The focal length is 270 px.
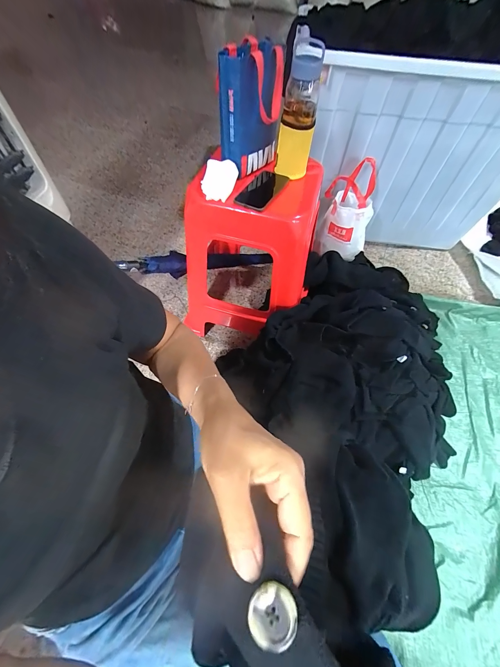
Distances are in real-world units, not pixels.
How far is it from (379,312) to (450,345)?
493 millimetres

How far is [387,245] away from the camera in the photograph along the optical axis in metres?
1.235

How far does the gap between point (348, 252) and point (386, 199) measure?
302 millimetres

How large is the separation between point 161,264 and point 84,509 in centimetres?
66.8

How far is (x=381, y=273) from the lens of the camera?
2.905 feet

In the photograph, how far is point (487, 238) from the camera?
4.087ft

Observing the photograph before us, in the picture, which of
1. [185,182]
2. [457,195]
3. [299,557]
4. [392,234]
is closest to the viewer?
[299,557]

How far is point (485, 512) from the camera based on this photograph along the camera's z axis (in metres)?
0.695

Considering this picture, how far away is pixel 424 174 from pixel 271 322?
32.79 inches

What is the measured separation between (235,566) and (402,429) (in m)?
0.586

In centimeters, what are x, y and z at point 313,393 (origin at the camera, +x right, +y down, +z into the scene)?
(16.1, 15.4, 67.5)

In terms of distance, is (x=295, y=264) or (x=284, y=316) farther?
(x=284, y=316)

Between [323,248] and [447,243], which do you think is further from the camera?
[447,243]

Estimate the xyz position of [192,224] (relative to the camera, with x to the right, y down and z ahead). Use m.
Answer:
(-0.146, -0.277, 0.674)

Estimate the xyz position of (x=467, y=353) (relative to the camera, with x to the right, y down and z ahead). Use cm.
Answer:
(77.9, 7.3, 95.1)

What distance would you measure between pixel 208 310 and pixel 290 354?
1.023 ft

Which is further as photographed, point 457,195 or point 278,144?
point 457,195

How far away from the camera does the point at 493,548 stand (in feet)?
2.151

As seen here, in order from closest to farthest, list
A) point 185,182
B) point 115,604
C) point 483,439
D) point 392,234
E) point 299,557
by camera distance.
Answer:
1. point 299,557
2. point 115,604
3. point 483,439
4. point 392,234
5. point 185,182

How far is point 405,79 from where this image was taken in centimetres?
74.8

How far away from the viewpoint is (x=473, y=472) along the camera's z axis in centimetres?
74.8

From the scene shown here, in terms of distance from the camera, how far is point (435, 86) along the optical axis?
0.763 m

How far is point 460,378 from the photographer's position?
908 millimetres
